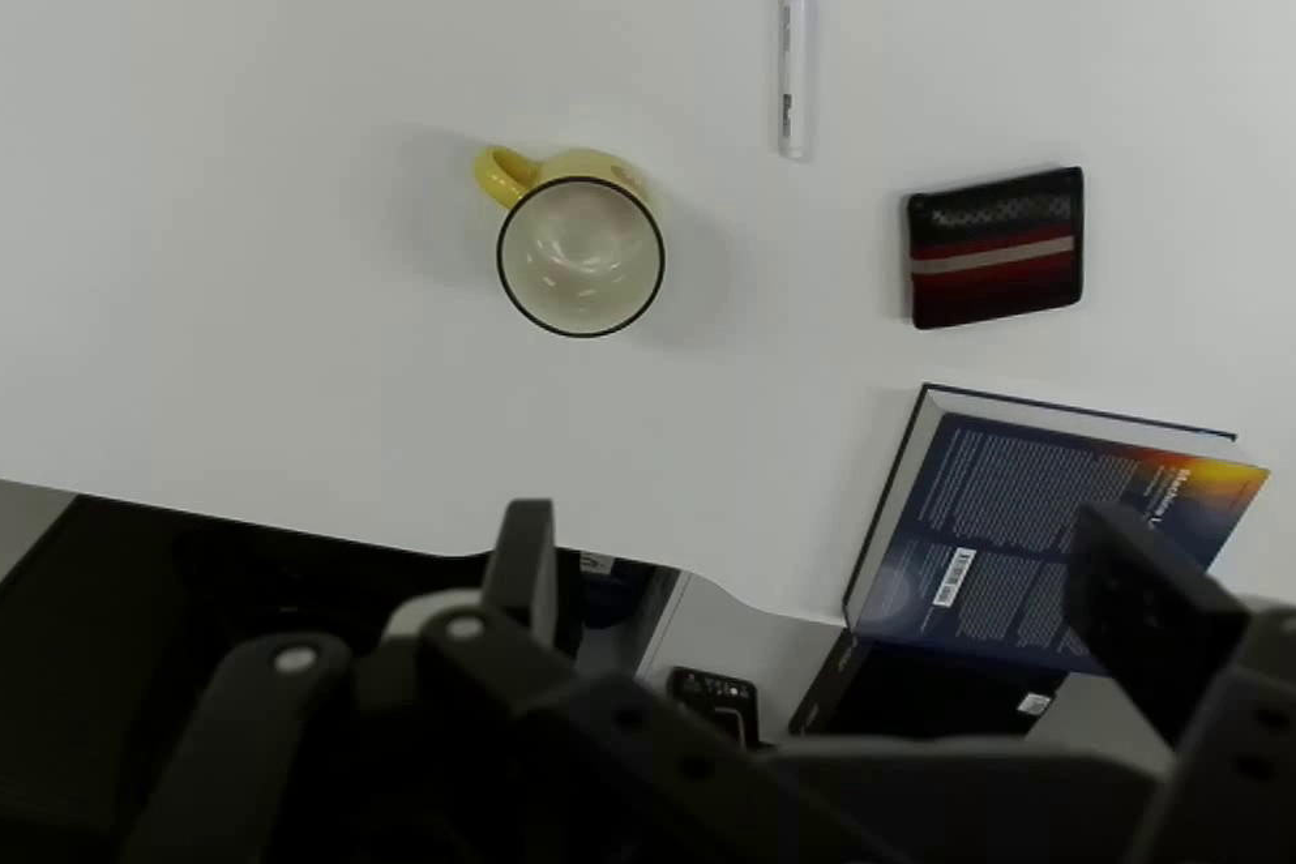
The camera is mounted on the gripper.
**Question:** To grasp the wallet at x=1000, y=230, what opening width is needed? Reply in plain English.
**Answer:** Maybe 4.2 inches.

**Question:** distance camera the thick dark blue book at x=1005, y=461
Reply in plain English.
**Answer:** 25.8 inches, roughly.

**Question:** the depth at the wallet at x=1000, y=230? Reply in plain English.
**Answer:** Looks like 23.7 inches.

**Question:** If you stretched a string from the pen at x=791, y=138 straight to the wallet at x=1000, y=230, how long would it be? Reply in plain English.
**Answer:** Straight line: 5.7 inches.

